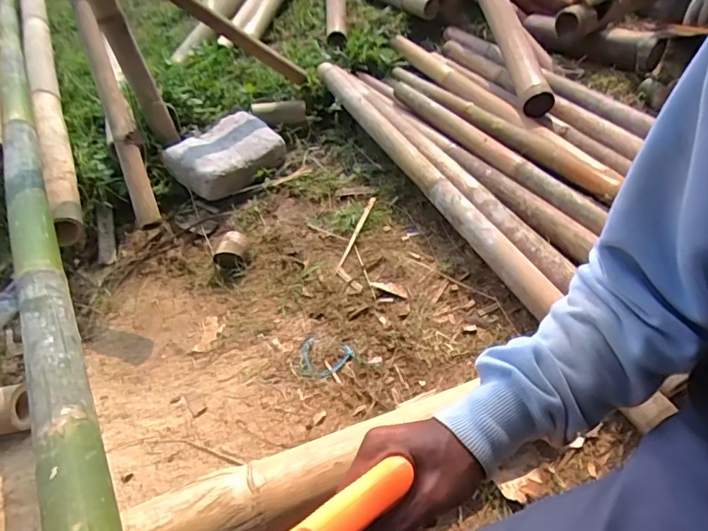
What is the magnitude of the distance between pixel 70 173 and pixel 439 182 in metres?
0.800

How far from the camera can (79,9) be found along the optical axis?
94.5cm

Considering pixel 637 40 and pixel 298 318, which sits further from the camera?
pixel 637 40

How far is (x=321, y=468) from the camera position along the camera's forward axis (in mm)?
581

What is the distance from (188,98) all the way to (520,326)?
3.199 ft

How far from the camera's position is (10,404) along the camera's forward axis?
75.1cm

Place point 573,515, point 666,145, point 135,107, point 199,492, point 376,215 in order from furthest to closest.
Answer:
point 135,107 → point 376,215 → point 199,492 → point 666,145 → point 573,515

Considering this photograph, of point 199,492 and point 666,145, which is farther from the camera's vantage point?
point 199,492

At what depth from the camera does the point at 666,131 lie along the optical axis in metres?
0.324

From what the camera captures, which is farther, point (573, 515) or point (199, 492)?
point (199, 492)

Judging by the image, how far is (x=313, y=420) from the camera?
0.755 metres

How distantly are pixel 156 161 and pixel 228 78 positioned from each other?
385 mm

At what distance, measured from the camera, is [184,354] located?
87.9cm

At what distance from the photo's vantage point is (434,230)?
1044 millimetres

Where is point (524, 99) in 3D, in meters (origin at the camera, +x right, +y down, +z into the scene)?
(0.413, -0.401, 1.175)

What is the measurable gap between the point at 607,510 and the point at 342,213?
0.889m

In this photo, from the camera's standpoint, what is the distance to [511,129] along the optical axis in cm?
113.8

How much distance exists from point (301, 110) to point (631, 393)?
112.7 centimetres

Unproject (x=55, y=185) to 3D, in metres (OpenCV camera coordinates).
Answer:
(-0.620, -0.166, 1.049)

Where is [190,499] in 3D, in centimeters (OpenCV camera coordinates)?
(-17.9, 25.7, 55.1)

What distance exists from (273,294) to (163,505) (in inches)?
18.23

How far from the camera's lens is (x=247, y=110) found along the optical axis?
128.9 centimetres

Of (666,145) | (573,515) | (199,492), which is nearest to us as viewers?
(573,515)
